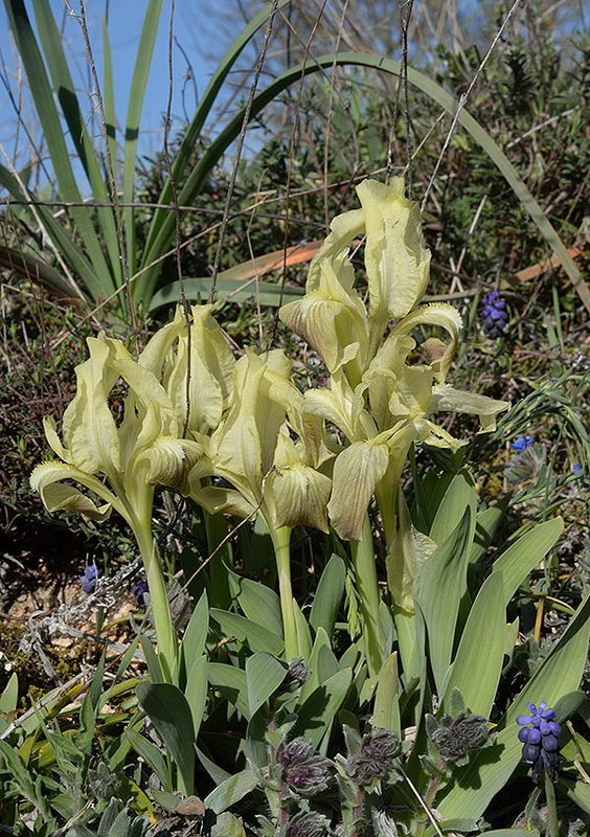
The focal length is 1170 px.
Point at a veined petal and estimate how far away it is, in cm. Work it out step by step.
Pixel: (93, 412)
Endpoints: (90, 473), (99, 334)
Size in pixels = √((99 - 90)² + (473 - 334)²) = 139 px
Physical size ≈ 4.9 cm
Depth = focal length × physical size / size in pixels = 1170 × 4.9 / 139 = 41.2 cm
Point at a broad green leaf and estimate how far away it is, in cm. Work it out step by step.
Pixel: (443, 594)
Endpoints: (438, 691), (468, 506)
Size in pixels = √((468 - 438)² + (691 - 506)²) = 187 px
Physical size ≈ 6.6 cm
Depth = focal length × physical size / size in pixels = 1170 × 6.6 / 187 = 41.3 cm
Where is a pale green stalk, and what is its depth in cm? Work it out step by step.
Pixel: (157, 589)
Endpoints: (144, 503), (172, 681)
Size in pixels = √((172 - 144)² + (681 - 503)²) = 180 px
Physical size ≈ 6.4 cm
Depth = focal length × physical size / size in pixels = 1170 × 6.4 / 180 = 41.6 cm
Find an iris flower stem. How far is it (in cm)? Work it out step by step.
Pixel: (369, 598)
Endpoints: (365, 517), (376, 676)
Size in pixels = √((376 - 365)² + (676 - 517)²) = 159 px
Physical size ≈ 5.7 cm
Depth = focal length × physical size / size in pixels = 1170 × 5.7 / 159 = 41.9 cm
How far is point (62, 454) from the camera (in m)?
0.42
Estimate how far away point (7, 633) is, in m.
0.55
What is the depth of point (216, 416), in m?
0.42
